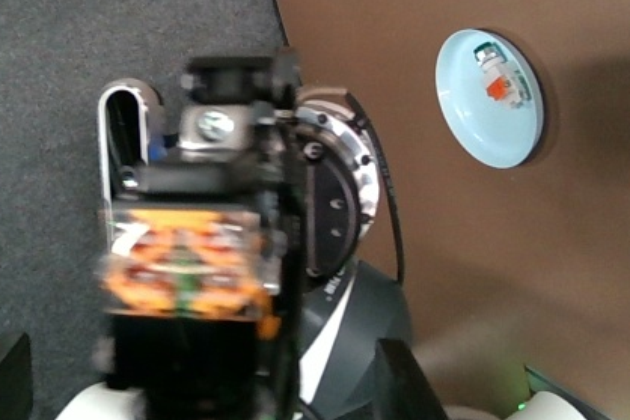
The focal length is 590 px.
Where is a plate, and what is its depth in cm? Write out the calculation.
Pixel: (499, 134)
Endpoints: (457, 32), (522, 161)
Span in the image = sqrt((522 - 457)^2 + (161 - 32)^2) = 144 px
Actual span: about 18.1 cm
Depth = focal length * actual span / span in the image = 590 * 18.1 / 144 = 74.2 cm
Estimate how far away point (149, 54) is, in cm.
131.8
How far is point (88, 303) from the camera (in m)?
1.36
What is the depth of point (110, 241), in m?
0.19
